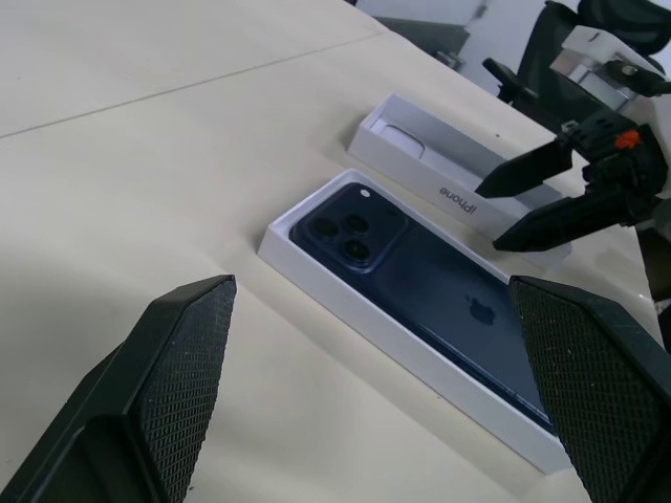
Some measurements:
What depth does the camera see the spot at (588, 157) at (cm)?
24.3 centimeters
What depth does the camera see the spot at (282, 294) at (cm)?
19.5 centimeters
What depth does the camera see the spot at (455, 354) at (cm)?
18.6 centimeters
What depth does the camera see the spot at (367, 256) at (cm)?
20.9 centimeters
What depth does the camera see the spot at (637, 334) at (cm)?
6.7 centimeters
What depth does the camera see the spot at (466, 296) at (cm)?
21.9 centimeters
